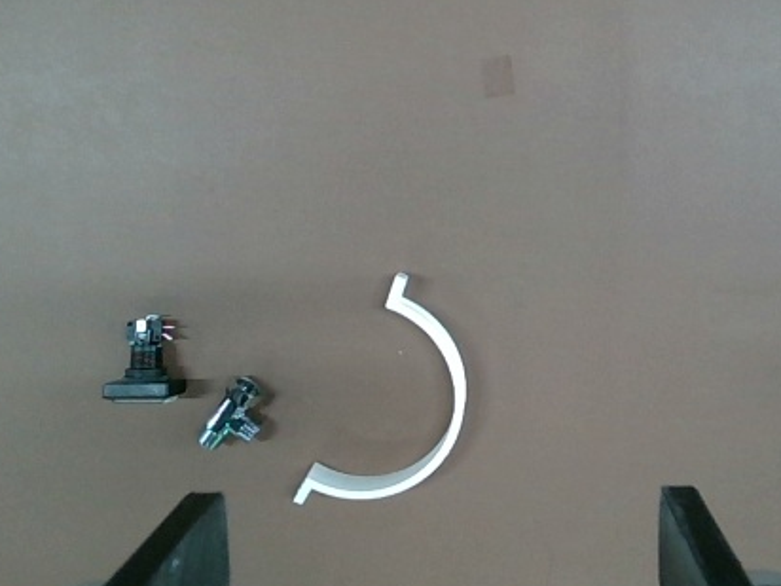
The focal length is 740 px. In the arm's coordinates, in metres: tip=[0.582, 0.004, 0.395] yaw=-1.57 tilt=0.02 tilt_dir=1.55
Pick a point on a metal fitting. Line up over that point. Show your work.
Metal fitting: at (236, 418)
Spot straight below the gripper: (489, 263)
Gap right in the image ≈ -0.197 m
Gap up in the image ≈ -0.114 m
Image right, in the arm's axes = (cos(yaw), sin(yaw)) = (cos(-1.57), sin(-1.57)) = (0.001, -1.000)
Image up, in the arm's axes = (-sin(yaw), cos(yaw)) = (1.000, 0.001)
Move = gap right × image right + gap up × image up = -0.197 × (0.001, -1.000) + (-0.114) × (1.000, 0.001) = (-0.114, 0.197) m
Target = tip + move = (0.582, 0.004) + (-0.114, 0.197) = (0.468, 0.201) m
Length of the move = √((-0.114)² + 0.197²) = 0.228 m
Lined up before moving (within 0.02 m)? 0.228 ≥ 0.02, so no
